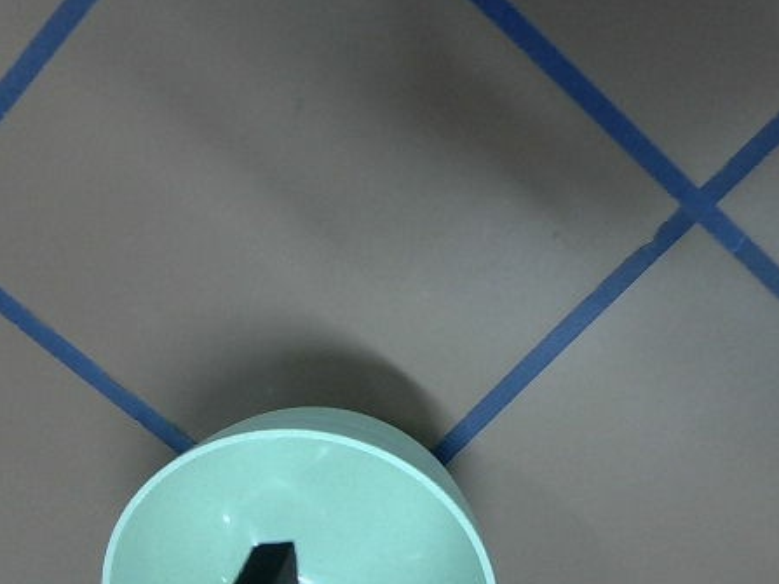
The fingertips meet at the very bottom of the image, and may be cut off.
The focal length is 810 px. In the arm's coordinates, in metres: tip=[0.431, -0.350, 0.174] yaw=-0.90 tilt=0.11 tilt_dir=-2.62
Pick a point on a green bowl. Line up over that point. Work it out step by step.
Green bowl: at (396, 581)
Where the gripper would land: (516, 309)
Error right in the picture ≈ -0.053 m
Error up in the picture ≈ -0.117 m
Picture right, in the arm's axes = (cos(yaw), sin(yaw)) = (cos(-0.90), sin(-0.90)) = (0.622, -0.783)
Picture up, in the arm's axes = (-sin(yaw), cos(yaw)) = (0.783, 0.622)
Move = error right · picture right + error up · picture up = -0.053 · (0.622, -0.783) + (-0.117) · (0.783, 0.622) = (-0.125, -0.031) m
New position = tip + move = (0.431, -0.350) + (-0.125, -0.031) = (0.306, -0.381) m
Length of the move = √((-0.125)² + (-0.031)²) = 0.129 m
Already lined up (within 0.02 m)? 0.129 ≥ 0.02, so no
